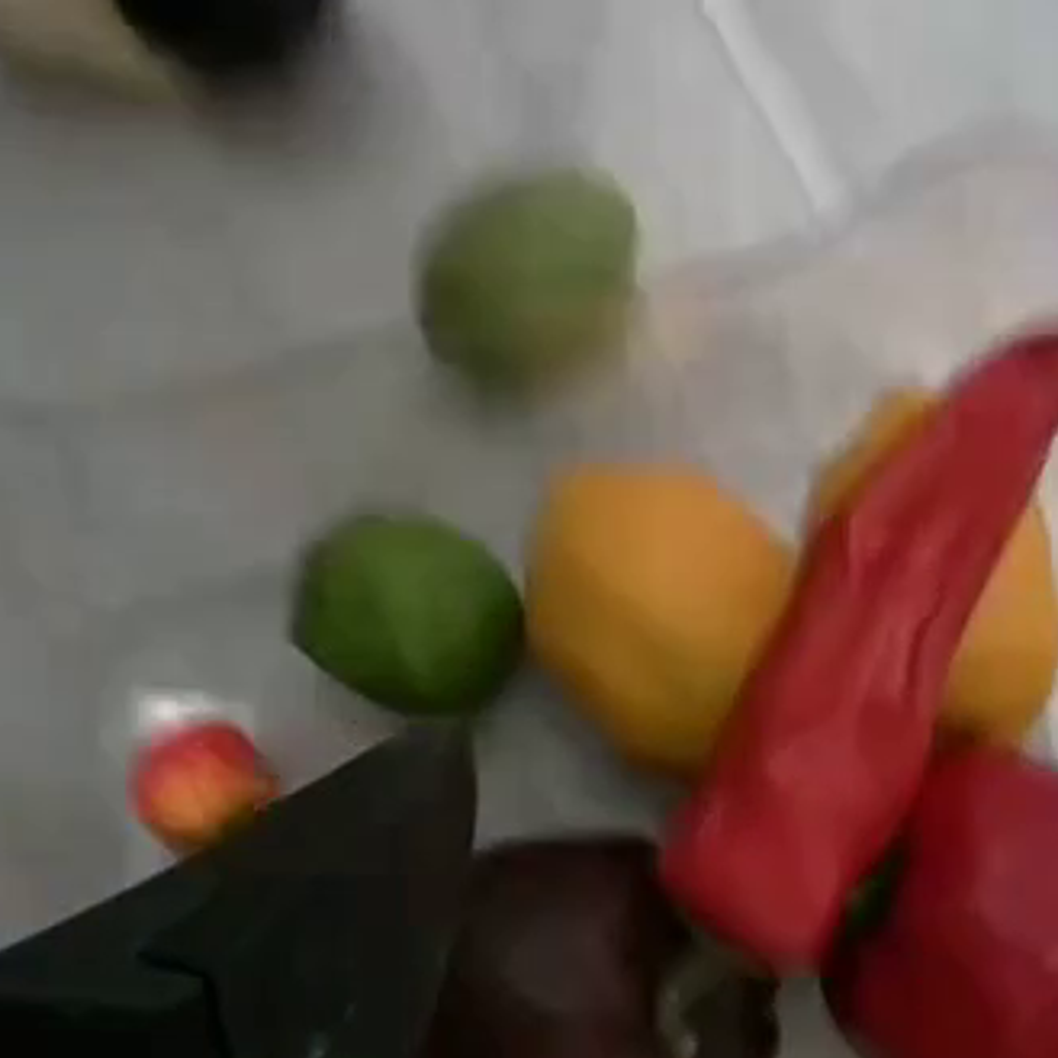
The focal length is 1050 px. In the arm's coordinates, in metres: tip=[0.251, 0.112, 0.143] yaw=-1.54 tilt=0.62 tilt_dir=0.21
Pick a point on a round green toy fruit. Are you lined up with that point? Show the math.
Round green toy fruit: at (403, 596)
Where the gripper would land if it went straight down: (790, 794)
Gap right in the image ~ -0.079 m
Gap up in the image ~ 0.041 m
Image right, in the arm's axes = (cos(yaw), sin(yaw)) = (cos(-1.54), sin(-1.54)) = (0.031, -1.000)
Image up, in the arm's axes = (-sin(yaw), cos(yaw)) = (1.000, 0.031)
Move = gap right * image right + gap up * image up = -0.079 * (0.031, -1.000) + 0.041 * (1.000, 0.031) = (0.039, 0.080) m
Target = tip + move = (0.251, 0.112) + (0.039, 0.080) = (0.290, 0.192) m
Distance to move = sqrt(0.039**2 + 0.080**2) = 0.089 m
Lined up (within 0.02 m)? 0.089 >= 0.02, so no
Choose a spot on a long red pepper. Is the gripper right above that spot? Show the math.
Long red pepper: at (789, 818)
Where the gripper would land if it went straight down: (790, 794)
Gap right in the image ~ 0.000 m
Gap up in the image ~ -0.004 m
Image right, in the arm's axes = (cos(yaw), sin(yaw)) = (cos(-1.54), sin(-1.54)) = (0.031, -1.000)
Image up, in the arm's axes = (-sin(yaw), cos(yaw)) = (1.000, 0.031)
Move = gap right * image right + gap up * image up = 0.000 * (0.031, -1.000) + (-0.004) * (1.000, 0.031) = (-0.004, 0.000) m
Target = tip + move = (0.251, 0.112) + (-0.004, 0.000) = (0.247, 0.112) m
Distance to move = sqrt((-0.004)**2 + 0.000**2) = 0.004 m
Lined up (within 0.02 m)? 0.004 < 0.02, so yes
